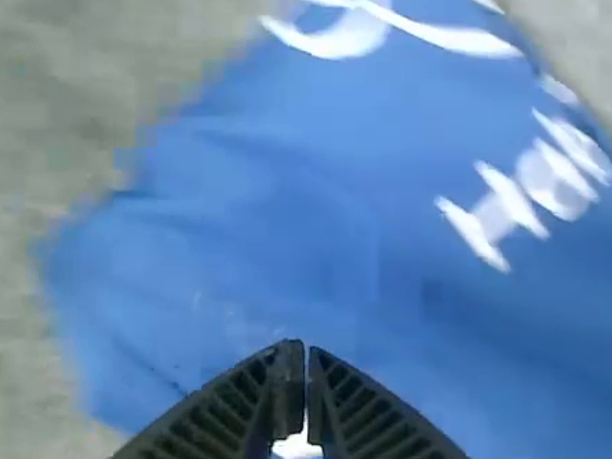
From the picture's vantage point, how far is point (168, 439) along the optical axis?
98 mm

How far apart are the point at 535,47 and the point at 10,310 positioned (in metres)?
0.183

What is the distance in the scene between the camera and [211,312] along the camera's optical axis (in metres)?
0.201

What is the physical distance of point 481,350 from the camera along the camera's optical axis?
200 millimetres

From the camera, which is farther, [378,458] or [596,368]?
[596,368]

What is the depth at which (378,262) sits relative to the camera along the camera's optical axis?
0.649 ft

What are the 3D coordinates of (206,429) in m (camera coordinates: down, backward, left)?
(0.034, -0.105, 0.017)

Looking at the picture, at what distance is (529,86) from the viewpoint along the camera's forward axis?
7.50 inches

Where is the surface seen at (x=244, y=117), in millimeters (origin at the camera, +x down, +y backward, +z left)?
(-34, -194, 19)

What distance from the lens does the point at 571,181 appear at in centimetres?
19.3

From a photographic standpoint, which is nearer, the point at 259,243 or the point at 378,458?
the point at 378,458

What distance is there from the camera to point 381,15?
0.621ft

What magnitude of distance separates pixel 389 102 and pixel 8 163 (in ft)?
0.386

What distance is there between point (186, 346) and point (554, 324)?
4.75 inches

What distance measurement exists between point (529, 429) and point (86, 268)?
0.507 ft

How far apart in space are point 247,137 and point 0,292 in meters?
0.092

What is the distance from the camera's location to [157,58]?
193 mm

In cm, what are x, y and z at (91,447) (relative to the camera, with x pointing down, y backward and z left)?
(7.2, -20.8, 7.0)

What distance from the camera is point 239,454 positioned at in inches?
3.84

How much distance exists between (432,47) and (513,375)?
0.357 feet
